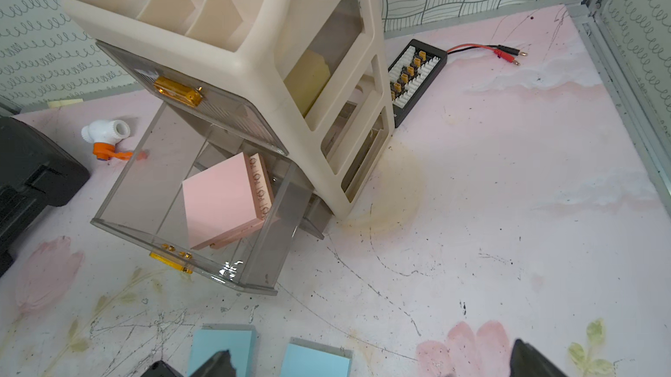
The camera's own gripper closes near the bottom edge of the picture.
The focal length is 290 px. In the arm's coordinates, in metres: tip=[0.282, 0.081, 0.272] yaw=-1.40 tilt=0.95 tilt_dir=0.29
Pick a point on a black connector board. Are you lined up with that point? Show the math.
Black connector board: pixel (418, 63)
Where the gripper would land if it went straight down: (407, 362)
Error right in the picture ~ 0.040 m
Error up in the picture ~ 0.390 m
Picture right, in the arm's axes = (cos(yaw), sin(yaw)) = (cos(-1.40), sin(-1.40)) = (0.170, -0.985)
Picture up, in the arm's axes = (-sin(yaw), cos(yaw)) = (0.985, 0.170)
Move = error right * picture right + error up * picture up = 0.040 * (0.170, -0.985) + 0.390 * (0.985, 0.170) = (0.391, 0.027) m
Goal = tip + move = (0.282, 0.081) + (0.391, 0.027) = (0.673, 0.108) m
Length of the move = sqrt(0.391**2 + 0.027**2) = 0.392 m
Lined up (within 0.02 m)? 0.392 >= 0.02, so no
